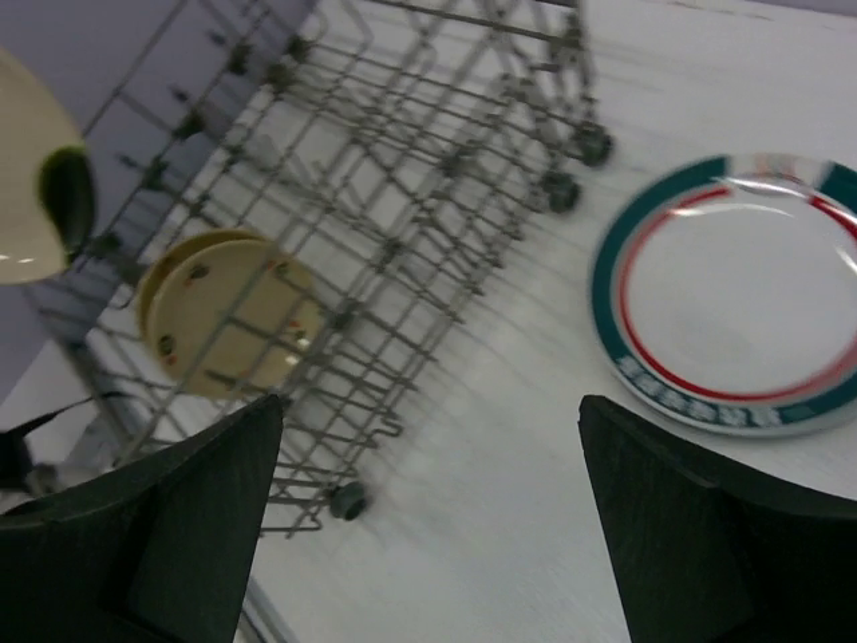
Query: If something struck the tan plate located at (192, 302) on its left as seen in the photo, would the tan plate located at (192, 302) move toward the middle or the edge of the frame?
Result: the middle
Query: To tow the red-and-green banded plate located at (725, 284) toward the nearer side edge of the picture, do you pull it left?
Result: no
